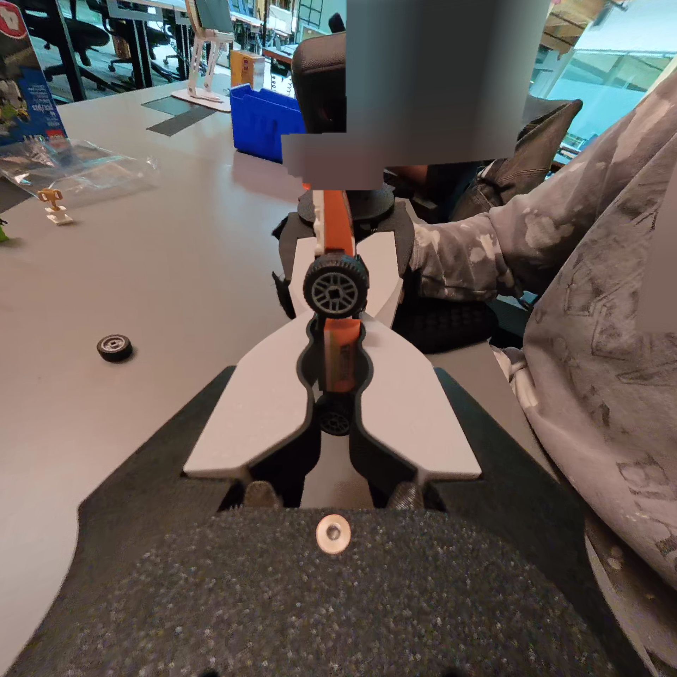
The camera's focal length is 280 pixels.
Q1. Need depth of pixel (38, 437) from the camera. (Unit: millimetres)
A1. 175 mm

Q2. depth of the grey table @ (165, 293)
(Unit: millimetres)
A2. 282 mm

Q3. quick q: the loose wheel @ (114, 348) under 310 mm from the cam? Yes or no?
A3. Yes

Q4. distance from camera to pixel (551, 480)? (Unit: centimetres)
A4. 6.3 cm

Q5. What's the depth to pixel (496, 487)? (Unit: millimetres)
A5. 61 mm

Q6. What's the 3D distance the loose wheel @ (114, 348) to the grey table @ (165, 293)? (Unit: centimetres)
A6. 8.3 cm

